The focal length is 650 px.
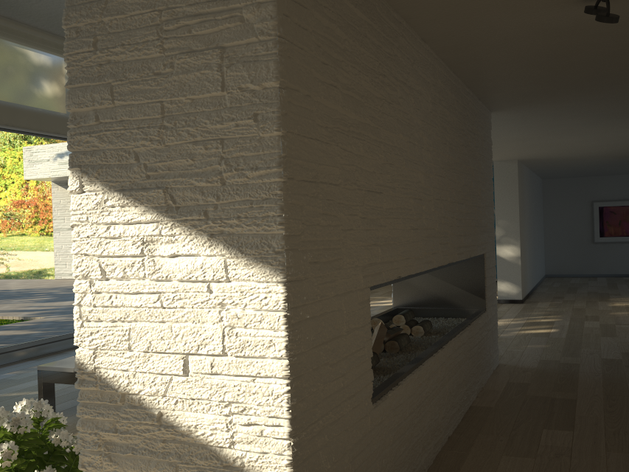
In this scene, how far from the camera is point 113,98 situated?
6.05 feet

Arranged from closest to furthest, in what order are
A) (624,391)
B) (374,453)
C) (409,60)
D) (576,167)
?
1. (374,453)
2. (409,60)
3. (624,391)
4. (576,167)

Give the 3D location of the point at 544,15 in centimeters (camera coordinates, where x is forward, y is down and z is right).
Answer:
(274, -93, 97)

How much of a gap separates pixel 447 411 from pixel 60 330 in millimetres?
4383

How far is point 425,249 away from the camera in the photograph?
296cm

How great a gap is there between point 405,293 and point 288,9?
3.38m

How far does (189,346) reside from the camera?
5.76 feet

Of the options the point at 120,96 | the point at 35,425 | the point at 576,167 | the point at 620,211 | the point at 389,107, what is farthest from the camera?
the point at 620,211

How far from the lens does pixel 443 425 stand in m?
3.22

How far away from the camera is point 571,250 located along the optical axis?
1277 cm

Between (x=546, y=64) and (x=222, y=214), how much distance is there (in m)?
2.57

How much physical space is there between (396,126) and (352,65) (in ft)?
1.69

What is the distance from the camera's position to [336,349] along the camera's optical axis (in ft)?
6.33

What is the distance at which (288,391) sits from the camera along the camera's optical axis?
1.64 metres

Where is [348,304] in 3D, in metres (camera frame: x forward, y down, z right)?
(2.04, 0.21, 0.11)

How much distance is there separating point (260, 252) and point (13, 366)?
4839 mm

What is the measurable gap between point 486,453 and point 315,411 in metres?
1.64

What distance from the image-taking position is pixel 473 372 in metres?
4.01

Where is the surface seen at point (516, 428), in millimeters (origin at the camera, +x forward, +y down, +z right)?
(3455, 1018, 1071)

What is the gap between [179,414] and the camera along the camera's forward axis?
70.0 inches

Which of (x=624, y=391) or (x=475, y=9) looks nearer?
(x=475, y=9)

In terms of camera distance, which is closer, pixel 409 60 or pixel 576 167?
pixel 409 60

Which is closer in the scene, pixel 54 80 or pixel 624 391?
pixel 624 391
